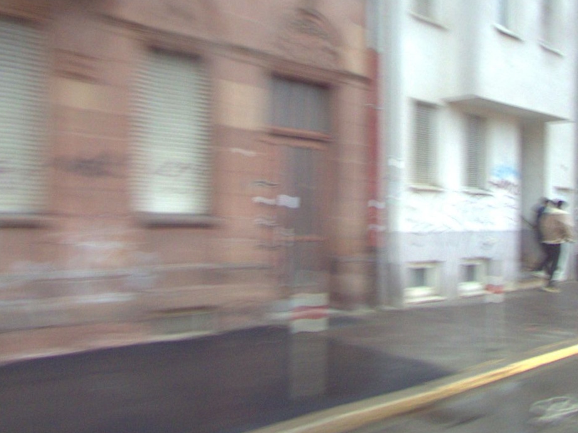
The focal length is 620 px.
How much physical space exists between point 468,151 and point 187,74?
6.31m

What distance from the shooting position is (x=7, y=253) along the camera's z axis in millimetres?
6004

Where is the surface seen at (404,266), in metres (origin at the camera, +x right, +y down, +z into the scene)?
(1.88, 0.79, 10.33)

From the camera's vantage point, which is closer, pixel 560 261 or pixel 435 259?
pixel 435 259

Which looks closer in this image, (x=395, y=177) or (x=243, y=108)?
(x=243, y=108)

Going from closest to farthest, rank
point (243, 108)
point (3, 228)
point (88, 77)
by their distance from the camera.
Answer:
point (3, 228) < point (88, 77) < point (243, 108)

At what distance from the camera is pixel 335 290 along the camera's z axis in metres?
9.42

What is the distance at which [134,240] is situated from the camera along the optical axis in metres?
6.89

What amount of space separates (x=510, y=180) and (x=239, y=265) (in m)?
7.09

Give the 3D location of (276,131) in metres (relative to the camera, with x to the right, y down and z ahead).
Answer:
(-0.18, -1.15, 8.77)

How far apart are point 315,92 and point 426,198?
9.24ft

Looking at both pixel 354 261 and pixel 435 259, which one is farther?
pixel 435 259

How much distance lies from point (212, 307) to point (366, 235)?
3122 mm

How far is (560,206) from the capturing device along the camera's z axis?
12772 mm

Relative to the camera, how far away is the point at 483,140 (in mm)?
12248

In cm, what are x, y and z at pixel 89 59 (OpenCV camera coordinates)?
(-210, -159, 645)

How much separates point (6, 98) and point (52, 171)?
32.9 inches

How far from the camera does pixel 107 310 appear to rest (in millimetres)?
6529

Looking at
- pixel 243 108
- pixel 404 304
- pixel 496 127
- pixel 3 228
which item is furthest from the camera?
pixel 496 127

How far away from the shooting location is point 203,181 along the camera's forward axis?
7.88 metres

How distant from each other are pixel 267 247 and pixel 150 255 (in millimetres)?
2100

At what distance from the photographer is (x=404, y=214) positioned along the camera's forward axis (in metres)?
10.4

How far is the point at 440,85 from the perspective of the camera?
1103 centimetres
